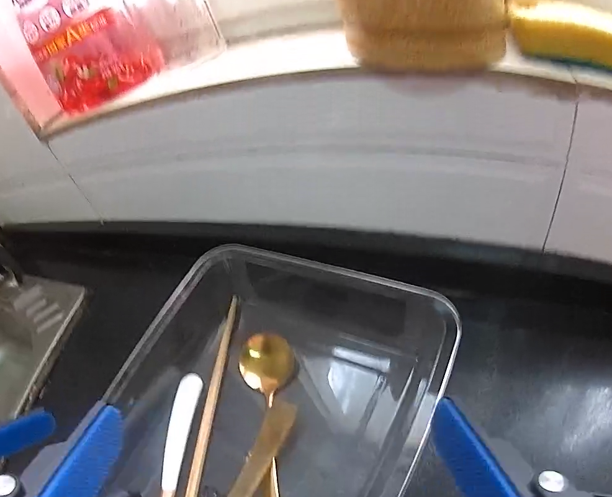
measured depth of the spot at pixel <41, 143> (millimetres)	324
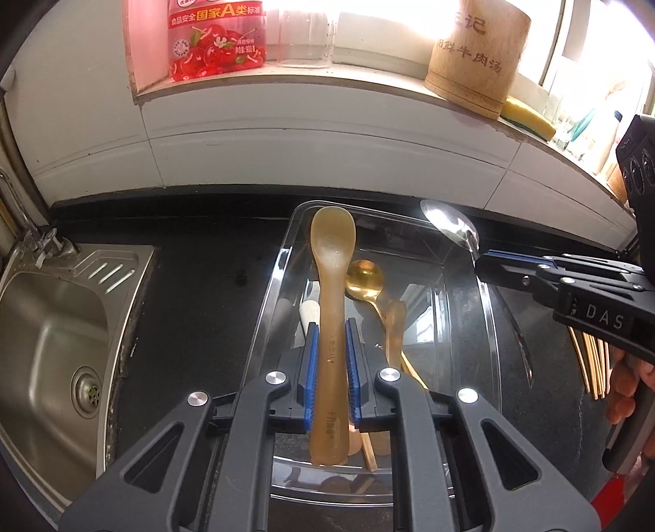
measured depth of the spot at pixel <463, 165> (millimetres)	256
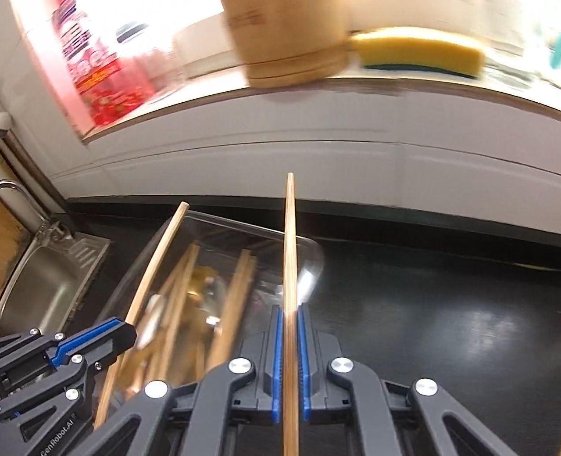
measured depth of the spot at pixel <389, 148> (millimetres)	206
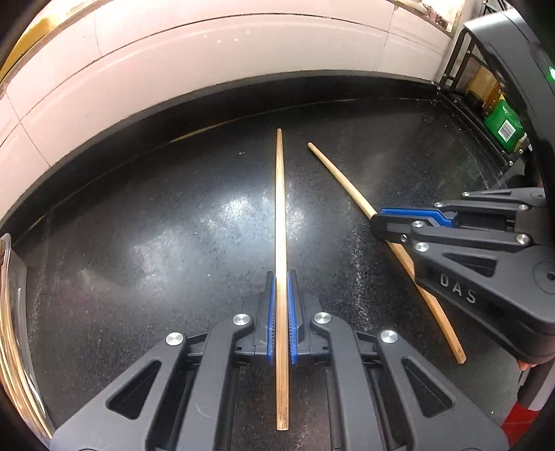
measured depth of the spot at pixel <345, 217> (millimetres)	155
